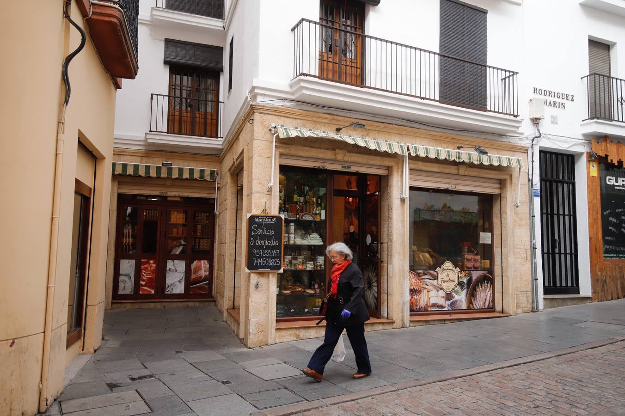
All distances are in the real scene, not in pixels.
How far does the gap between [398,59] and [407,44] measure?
44cm

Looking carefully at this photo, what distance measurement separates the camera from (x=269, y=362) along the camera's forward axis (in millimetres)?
6379

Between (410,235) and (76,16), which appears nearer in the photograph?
(76,16)

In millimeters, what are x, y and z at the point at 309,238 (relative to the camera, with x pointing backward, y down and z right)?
(-8547, 578, -57)

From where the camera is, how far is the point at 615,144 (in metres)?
11.3

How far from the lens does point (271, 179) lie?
769 cm

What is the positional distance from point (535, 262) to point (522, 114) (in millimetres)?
3427

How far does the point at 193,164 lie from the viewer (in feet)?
40.2

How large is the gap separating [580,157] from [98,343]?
11.5 metres

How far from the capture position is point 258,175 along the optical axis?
7676 millimetres

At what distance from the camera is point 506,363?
6.02m

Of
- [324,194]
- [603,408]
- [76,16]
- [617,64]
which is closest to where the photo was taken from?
[603,408]

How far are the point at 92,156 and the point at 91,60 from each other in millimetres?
1561

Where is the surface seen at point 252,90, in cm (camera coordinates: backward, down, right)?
(-789, -207, -106)

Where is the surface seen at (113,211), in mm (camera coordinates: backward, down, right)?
(-11688, 91, -5187)

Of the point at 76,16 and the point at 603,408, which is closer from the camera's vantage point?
the point at 603,408

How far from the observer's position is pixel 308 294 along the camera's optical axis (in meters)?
8.47

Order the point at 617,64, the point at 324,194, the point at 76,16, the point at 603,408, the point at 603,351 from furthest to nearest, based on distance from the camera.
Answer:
1. the point at 617,64
2. the point at 324,194
3. the point at 603,351
4. the point at 76,16
5. the point at 603,408

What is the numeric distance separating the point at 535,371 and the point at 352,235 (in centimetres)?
453

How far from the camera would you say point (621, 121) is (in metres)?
11.2

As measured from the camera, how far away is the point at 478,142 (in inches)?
383

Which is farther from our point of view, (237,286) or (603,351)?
(237,286)

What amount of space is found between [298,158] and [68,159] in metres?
4.01
